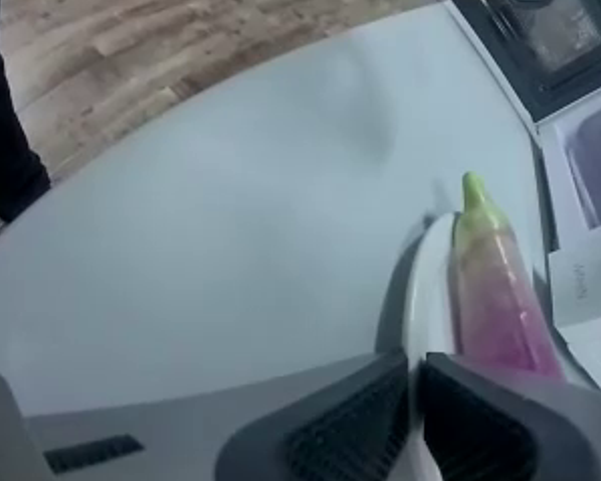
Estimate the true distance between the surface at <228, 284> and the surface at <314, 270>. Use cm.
They're about 3.2 centimetres apart.

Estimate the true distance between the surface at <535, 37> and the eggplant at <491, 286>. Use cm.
They're about 48.3 centimetres apart.

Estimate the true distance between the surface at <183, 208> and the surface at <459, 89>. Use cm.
They're about 29.8 centimetres apart.

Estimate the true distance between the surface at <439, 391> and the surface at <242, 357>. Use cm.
They're about 6.4 centimetres apart.

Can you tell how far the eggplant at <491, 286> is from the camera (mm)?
It's 114 millimetres away.

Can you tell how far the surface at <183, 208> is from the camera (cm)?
Approximately 9.7 centimetres.

